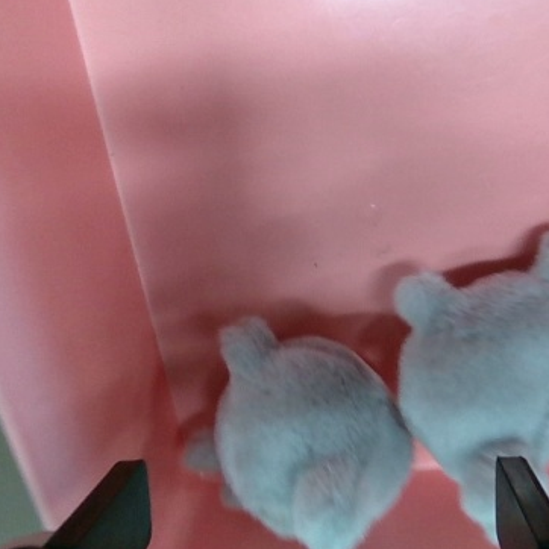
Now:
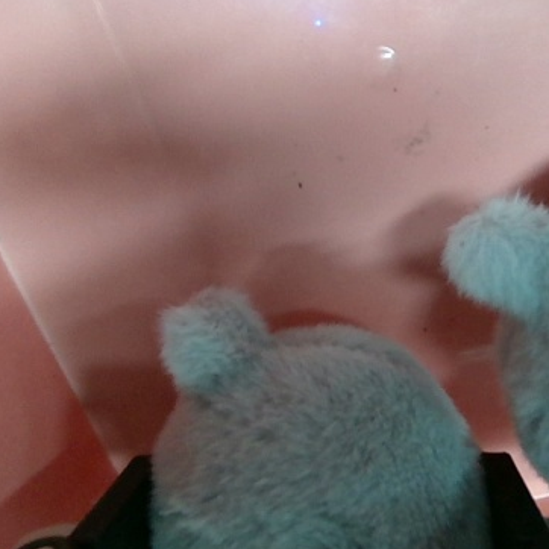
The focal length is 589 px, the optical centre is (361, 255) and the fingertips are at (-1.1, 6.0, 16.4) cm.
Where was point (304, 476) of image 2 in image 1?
[283, 411]
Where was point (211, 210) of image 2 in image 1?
[261, 265]
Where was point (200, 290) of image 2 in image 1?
[242, 316]
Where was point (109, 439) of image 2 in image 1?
[188, 400]
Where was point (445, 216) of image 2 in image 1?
[399, 273]
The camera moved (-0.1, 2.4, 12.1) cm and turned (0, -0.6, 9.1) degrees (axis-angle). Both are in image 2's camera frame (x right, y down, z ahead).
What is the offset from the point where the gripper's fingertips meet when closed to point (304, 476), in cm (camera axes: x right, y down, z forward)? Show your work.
Match in image 1: (283, 411)
Lens distortion: small
Without the rotation = (283, 411) rotated by (0, 0.6, -9.1) degrees = (315, 421)
Disparity in y = 421 − 476 = -55 px
Pixels from centre = 421 − 255 = 166 px
Depth = (focal length × move down − pixels from centre × move ahead) / disparity = (589 × 2.4 − 166 × 12.1) / (-55) = (1413.6 − 2008.6) / (-55) = -595 / (-55) = 10.8 cm
Right of the camera = (x − centre x) × depth / focal length = (304 − 361) × 10.8 / 589 = -1.0 cm
Down from the camera = (y − centre y) × depth / focal length = (476 − 255) × 10.8 / 589 = 4.1 cm
Offset = (right, down, depth) − fingertips = (-1.0, 4.1, 10.8) − (-1.1, 6.0, 16.4) = (0.1, -1.9, -5.6) cm
Between the fingers? no
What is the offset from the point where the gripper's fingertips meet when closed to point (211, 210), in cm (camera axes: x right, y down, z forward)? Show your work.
Match in image 1: (261, 265)
Lens distortion: small
Without the rotation = (261, 265) rotated by (0, 0.6, -9.1) degrees = (270, 280)
Disparity in y = 280 − 210 = 70 px
Pixels from centre = 280 − 255 = 25 px
Depth = (focal length × move down − pixels from centre × move ahead) / disparity = (589 × 2.4 − 25 × 12.1) / 70 = (1413.6 − 302.5) / 70 = 1111.1 / 70 = 15.9 cm
Right of the camera = (x − centre x) × depth / focal length = (211 − 361) × 15.9 / 589 = -4.0 cm
Down from the camera = (y − centre y) × depth / focal length = (210 − 255) × 15.9 / 589 = -1.2 cm
Offset = (right, down, depth) − fingertips = (-4.0, -1.2, 15.9) − (-1.1, 6.0, 16.4) = (-2.9, -7.2, -0.5) cm
Between the fingers? no
